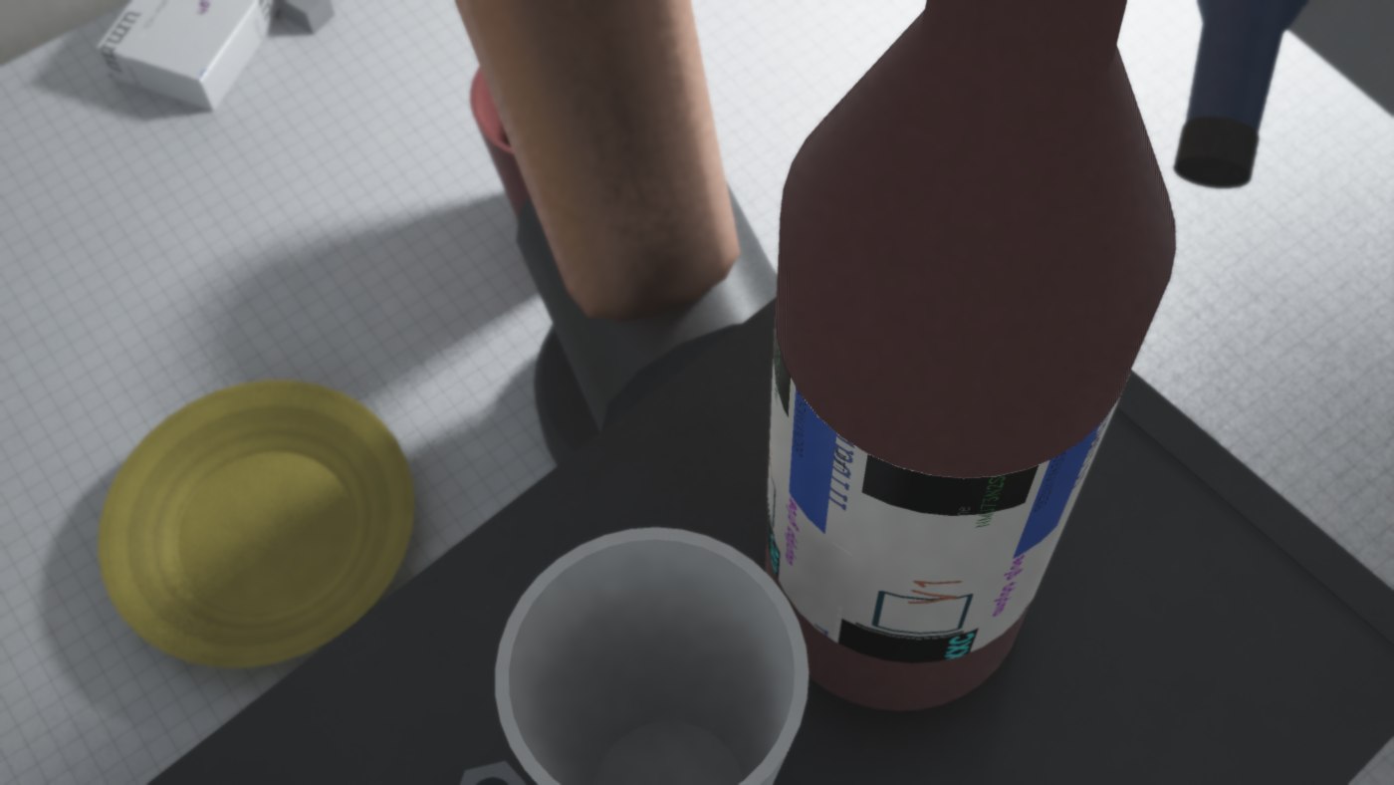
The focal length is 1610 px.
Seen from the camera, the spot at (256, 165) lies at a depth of 36.9 in.
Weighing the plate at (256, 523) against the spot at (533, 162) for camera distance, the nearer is the spot at (533, 162).
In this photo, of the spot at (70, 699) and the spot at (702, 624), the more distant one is the spot at (70, 699).
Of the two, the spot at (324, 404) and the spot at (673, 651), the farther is the spot at (324, 404).
